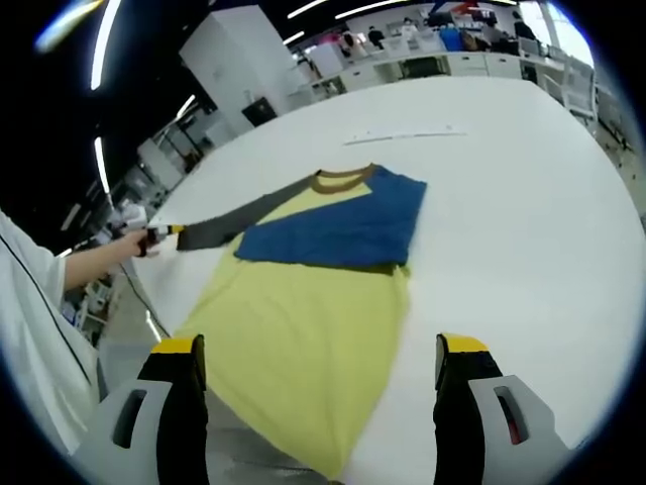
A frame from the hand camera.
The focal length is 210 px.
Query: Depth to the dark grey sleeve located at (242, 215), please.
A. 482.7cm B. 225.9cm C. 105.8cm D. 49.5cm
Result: D.
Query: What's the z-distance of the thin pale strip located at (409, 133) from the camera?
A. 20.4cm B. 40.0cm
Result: B.
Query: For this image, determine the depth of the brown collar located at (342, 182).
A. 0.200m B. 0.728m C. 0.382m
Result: C.
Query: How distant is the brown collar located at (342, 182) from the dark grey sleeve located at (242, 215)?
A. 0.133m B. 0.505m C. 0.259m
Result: C.
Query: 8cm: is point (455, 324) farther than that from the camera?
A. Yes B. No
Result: A.
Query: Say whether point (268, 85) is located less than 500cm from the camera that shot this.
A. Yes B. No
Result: A.
